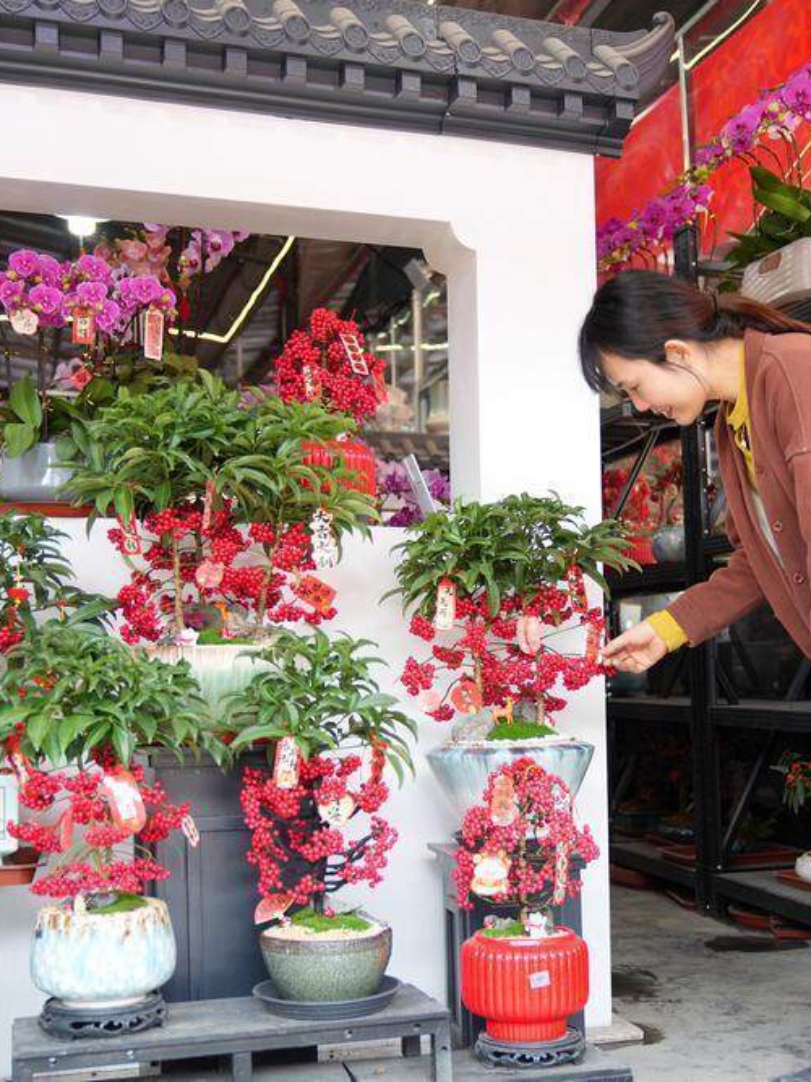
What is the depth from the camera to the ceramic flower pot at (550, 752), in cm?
303.7
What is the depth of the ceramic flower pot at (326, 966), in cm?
261.1
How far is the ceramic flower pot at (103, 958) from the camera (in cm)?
250.0
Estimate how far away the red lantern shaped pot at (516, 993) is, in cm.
267.6
